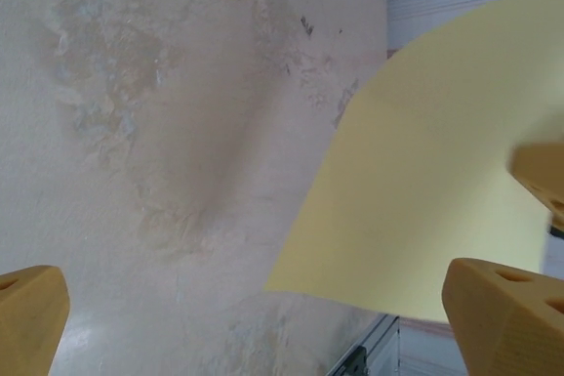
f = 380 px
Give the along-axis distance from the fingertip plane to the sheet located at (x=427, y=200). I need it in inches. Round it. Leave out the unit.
4
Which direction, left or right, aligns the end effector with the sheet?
right
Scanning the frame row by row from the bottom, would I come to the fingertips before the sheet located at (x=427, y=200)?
yes
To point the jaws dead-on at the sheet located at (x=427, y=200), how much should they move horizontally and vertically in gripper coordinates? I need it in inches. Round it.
right by 4 / down by 2
